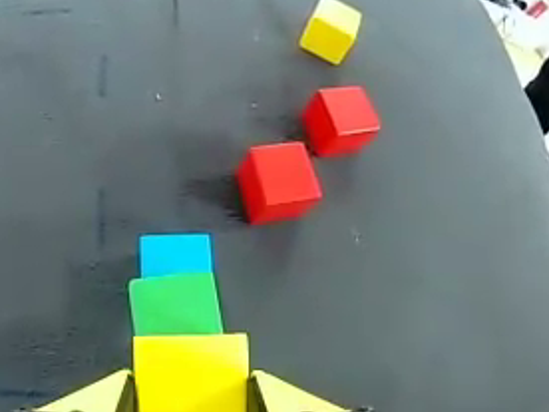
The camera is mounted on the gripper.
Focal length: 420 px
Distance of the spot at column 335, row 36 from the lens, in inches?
10.3
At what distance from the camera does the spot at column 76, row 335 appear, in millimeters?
174
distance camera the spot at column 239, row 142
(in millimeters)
237
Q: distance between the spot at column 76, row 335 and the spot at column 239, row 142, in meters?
0.137
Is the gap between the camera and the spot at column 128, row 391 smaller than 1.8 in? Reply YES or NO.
NO
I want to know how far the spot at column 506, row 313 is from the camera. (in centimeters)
26.1
